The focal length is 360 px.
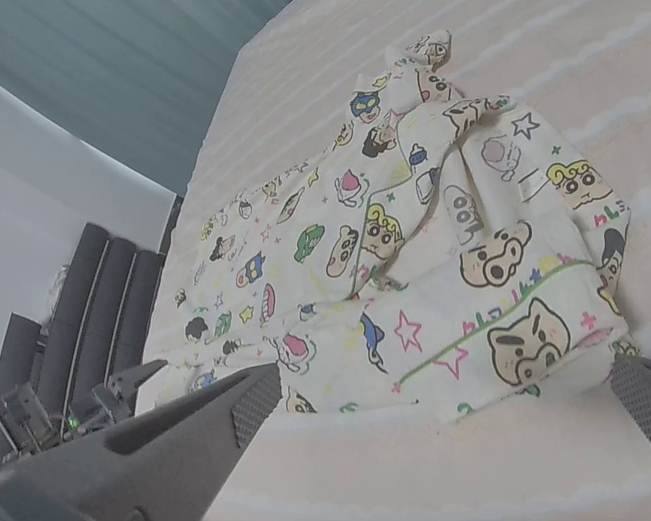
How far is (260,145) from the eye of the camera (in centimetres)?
65.9

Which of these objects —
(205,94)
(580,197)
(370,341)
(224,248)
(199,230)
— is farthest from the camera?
(205,94)

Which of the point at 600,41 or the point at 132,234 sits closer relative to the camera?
the point at 600,41

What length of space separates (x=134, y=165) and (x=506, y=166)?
8.542 feet

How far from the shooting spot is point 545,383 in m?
0.17

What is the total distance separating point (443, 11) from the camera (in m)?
0.40

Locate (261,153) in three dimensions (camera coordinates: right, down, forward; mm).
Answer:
(-120, -186, 639)

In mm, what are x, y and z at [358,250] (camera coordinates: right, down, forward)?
(27, -8, 305)

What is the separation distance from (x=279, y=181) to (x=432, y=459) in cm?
39.8

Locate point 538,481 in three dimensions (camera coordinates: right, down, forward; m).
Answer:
(0.110, 0.133, 0.167)

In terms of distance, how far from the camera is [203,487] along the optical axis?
7.4cm

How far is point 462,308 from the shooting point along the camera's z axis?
8.06 inches

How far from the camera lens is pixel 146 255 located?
227.4cm

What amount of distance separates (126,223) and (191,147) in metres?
0.65

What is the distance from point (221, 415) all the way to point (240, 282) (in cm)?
42.3

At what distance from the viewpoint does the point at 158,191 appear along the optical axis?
8.261 feet

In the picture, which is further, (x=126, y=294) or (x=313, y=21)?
(x=126, y=294)

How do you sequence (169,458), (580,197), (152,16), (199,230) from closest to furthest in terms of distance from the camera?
(169,458) → (580,197) → (199,230) → (152,16)

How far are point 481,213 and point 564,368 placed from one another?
12.2 cm

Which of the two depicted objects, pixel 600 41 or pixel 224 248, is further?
pixel 224 248

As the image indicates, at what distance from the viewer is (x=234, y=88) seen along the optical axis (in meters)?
1.08

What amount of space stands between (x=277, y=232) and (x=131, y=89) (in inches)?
77.27

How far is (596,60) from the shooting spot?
203 millimetres
